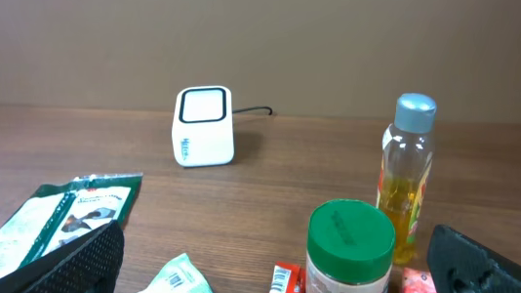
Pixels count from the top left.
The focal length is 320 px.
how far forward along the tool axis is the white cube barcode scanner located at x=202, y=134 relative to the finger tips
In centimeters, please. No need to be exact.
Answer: Approx. 33 cm.
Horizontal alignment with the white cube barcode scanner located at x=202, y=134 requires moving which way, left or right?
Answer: Left.
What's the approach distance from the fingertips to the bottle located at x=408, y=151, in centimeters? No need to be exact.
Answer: Approx. 17 cm.
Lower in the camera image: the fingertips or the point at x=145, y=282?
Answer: The point at x=145, y=282.
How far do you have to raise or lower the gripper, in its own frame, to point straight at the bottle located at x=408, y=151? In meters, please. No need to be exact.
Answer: Down by 0.07 m.
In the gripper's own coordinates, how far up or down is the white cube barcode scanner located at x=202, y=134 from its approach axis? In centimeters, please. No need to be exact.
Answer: Down by 13 cm.
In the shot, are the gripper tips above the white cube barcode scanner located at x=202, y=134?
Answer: No.
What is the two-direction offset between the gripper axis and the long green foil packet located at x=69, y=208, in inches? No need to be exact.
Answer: Left by 10 in, down by 7 in.
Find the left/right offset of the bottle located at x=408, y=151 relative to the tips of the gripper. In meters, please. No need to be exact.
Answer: Right by 0.11 m.
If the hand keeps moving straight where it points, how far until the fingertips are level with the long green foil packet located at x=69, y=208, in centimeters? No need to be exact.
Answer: Approx. 22 cm.
